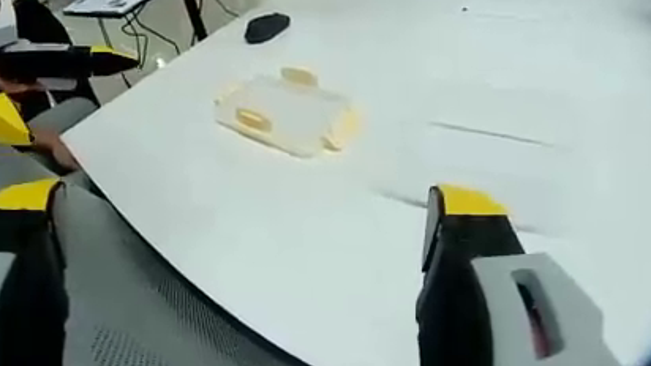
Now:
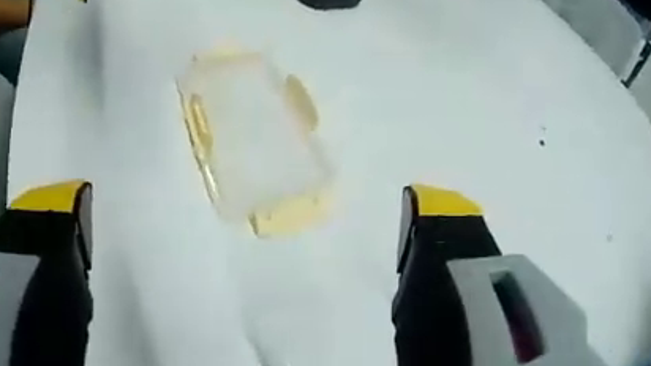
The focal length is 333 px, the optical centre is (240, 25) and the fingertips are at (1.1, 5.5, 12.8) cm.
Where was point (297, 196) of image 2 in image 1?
[338, 114]
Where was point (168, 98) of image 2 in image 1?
[217, 132]
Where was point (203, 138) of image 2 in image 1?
[261, 125]
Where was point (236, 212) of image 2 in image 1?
[311, 148]
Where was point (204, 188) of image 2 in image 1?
[281, 152]
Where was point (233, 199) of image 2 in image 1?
[304, 143]
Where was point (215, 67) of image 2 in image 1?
[233, 96]
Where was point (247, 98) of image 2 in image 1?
[266, 99]
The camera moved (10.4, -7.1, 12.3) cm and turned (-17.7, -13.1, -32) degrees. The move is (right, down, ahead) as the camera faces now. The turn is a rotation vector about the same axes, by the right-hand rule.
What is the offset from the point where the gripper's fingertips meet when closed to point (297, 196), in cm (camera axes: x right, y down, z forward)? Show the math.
In image 1: (338, 114)
Lens distortion: significant, but it mostly cancels in the depth
With the camera's turn undone = (338, 114) rotated by (17.7, 13.1, 32) degrees = (378, 77)
Disparity in y = 77 − 196 = -119 px
Pixels from centre = 77 − 25 = 52 px
Depth = (focal length × move down − pixels from centre × move ahead) / disparity = (333 × (-7.1) − 52 × 12.3) / (-119) = (-2364.3 − 639.6) / (-119) = -3003.9 / (-119) = 25.2 cm
Right of the camera ≈ 4.8 cm
Down from the camera ≈ 14.5 cm
Offset = (right, down, depth) − fingertips = (4.8, 14.5, 25.2) − (1.1, 5.5, 12.8) = (3.7, 9.0, 12.4) cm
Between the fingers? no
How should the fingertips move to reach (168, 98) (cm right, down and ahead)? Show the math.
In image 1: (217, 132)
Lens distortion: small
With the camera's turn undone = (217, 132) rotated by (17.7, 13.1, 32) degrees = (266, 24)
Disparity in x = 266 − 168 = 98 px
Pixels from centre = 266 − 240 = 26 px
Depth = (focal length × move right − pixels from centre × move ahead) / disparity = (333 × 10.4 − 26 × 12.3) / 98 = (3463.2 − 319.8) / 98 = 3143.4 / 98 = 32.1 cm
Right of the camera ≈ -7.2 cm
Down from the camera ≈ 7.3 cm
Offset = (right, down, depth) − fingertips = (-7.2, 7.3, 32.1) − (1.1, 5.5, 12.8) = (-8.3, 1.8, 19.3) cm
Between the fingers? no
